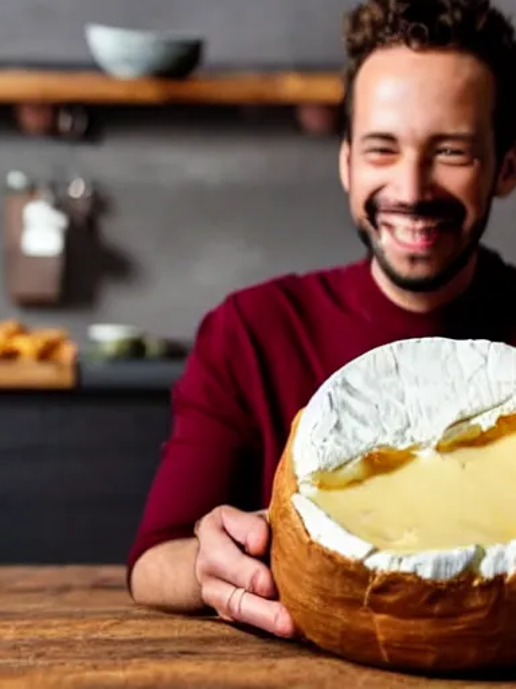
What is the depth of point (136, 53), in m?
2.73
